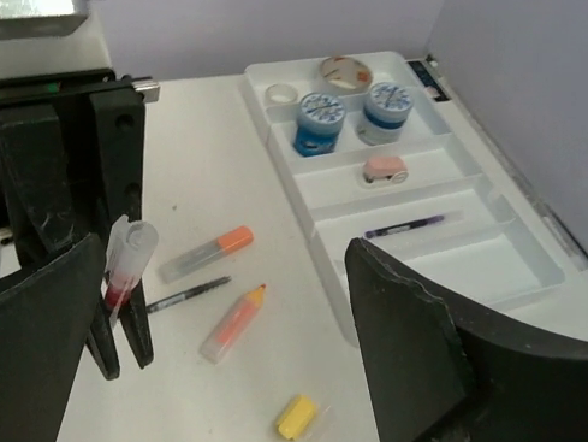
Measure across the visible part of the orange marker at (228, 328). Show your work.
Real size ≈ 10.4 cm
Endpoints: (206, 358), (264, 284)
Size in pixels = √((264 - 206)² + (358 - 284)²) = 94 px
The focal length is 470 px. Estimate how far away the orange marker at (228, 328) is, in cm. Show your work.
Depth = focal length · real size / size in pixels = 470 · 10.4 / 94 = 52.0 cm
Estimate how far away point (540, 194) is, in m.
0.692
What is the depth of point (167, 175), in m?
0.634
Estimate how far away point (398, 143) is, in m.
0.678
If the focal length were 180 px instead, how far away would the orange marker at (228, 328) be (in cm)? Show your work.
Depth = focal length · real size / size in pixels = 180 · 10.4 / 94 = 19.9 cm
